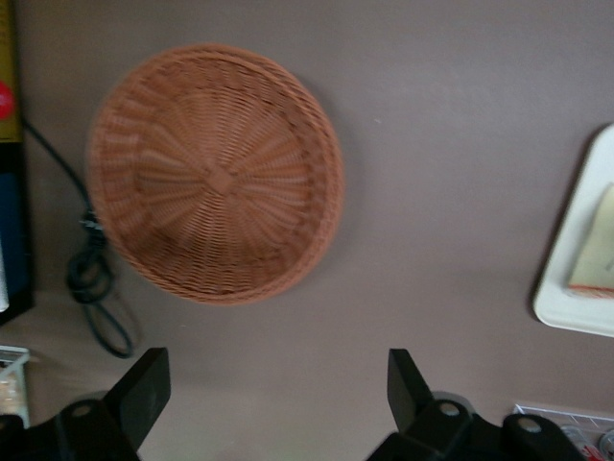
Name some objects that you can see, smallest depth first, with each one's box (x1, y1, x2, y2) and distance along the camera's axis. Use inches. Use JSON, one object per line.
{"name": "brown wicker basket", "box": [88, 44, 343, 304], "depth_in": 18.0}
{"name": "white tray", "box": [533, 125, 614, 337], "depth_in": 19.3}
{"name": "black coiled cable", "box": [22, 119, 133, 358], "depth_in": 20.3}

